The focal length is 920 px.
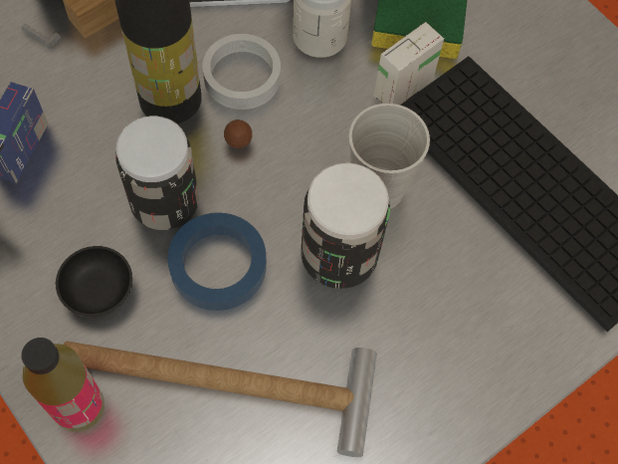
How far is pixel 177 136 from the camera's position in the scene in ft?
3.135

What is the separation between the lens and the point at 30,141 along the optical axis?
106.9 centimetres

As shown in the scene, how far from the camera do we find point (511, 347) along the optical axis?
1.002m

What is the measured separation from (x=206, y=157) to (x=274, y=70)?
0.137 meters

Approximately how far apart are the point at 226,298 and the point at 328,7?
14.09 inches

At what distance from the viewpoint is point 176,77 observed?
1028 mm

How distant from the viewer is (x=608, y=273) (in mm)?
1028

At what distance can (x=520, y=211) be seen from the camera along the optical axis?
105.5cm

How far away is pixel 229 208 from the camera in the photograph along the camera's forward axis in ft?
3.487

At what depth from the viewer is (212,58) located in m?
1.126

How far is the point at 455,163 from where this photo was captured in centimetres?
108.2

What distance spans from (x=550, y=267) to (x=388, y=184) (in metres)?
0.210

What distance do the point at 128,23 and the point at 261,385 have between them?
0.396 metres

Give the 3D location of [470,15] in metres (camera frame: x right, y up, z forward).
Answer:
(0.208, 0.279, 1.194)

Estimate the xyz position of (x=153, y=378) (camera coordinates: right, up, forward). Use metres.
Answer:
(-0.162, -0.153, 0.959)

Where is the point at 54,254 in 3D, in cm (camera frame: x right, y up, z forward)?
(-28.6, -2.5, 103.1)

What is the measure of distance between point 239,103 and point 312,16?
0.439 ft
